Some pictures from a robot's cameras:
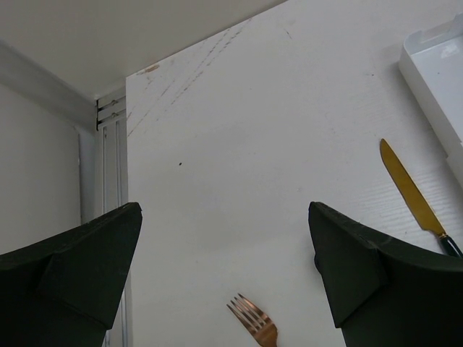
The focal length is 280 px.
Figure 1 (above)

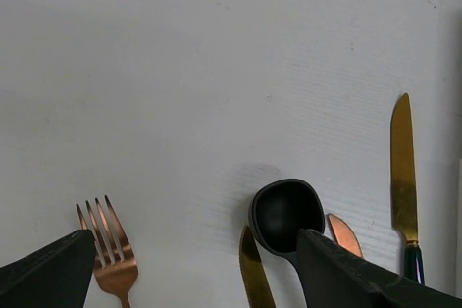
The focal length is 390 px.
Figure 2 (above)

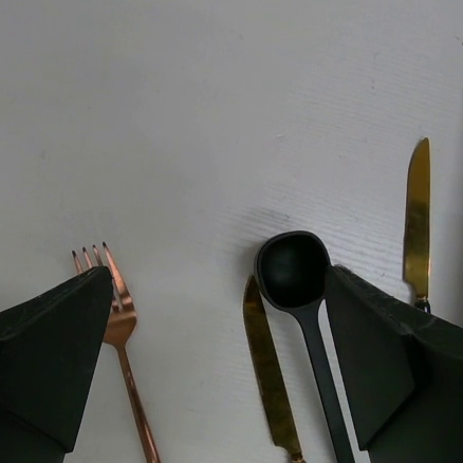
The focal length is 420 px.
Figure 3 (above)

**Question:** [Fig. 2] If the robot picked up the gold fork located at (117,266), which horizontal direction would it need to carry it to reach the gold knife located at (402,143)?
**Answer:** right

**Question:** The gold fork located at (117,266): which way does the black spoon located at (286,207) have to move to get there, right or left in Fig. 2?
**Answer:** left

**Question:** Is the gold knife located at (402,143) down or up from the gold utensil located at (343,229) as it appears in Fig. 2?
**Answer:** up

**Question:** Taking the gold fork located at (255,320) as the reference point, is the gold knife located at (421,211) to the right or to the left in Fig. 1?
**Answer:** right

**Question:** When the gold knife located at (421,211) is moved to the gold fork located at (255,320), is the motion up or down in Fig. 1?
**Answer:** down

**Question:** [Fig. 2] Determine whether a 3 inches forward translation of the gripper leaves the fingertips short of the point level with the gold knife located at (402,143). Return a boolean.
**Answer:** True

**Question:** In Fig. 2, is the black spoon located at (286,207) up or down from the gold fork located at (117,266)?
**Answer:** up

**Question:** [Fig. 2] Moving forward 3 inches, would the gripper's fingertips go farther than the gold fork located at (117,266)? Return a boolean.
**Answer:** True

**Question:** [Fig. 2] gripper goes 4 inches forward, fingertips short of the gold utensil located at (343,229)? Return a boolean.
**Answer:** False

